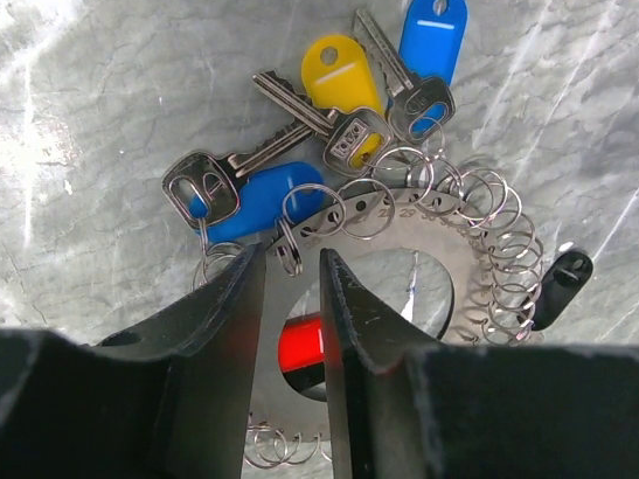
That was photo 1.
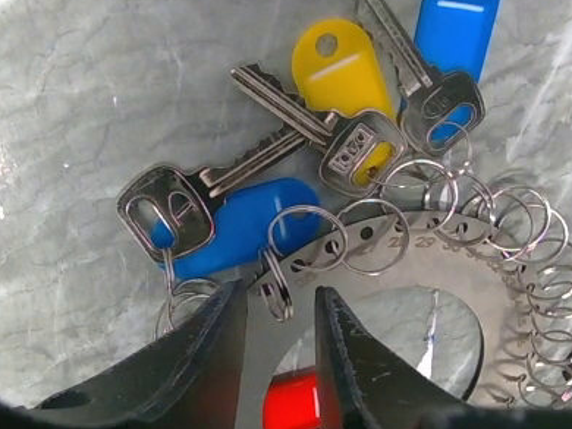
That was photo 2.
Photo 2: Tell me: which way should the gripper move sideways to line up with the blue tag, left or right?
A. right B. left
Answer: A
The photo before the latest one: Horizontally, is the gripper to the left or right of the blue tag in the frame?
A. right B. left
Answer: B
